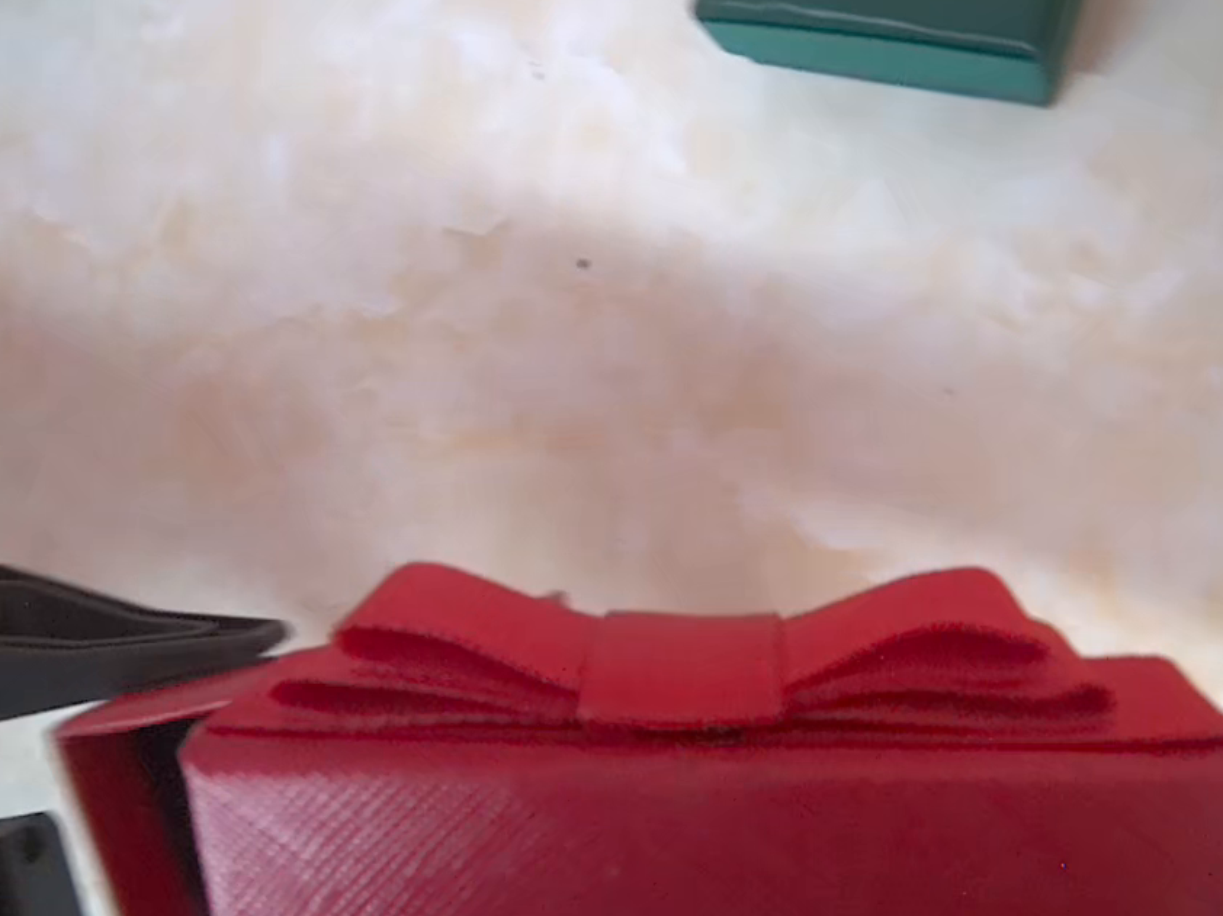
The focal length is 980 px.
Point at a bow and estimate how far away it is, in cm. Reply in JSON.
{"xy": [450, 652], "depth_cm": 7.8}
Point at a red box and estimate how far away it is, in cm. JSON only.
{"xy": [828, 876], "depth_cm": 7.4}
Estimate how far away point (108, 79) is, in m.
0.366
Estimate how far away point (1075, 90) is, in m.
0.225
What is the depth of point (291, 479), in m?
0.333
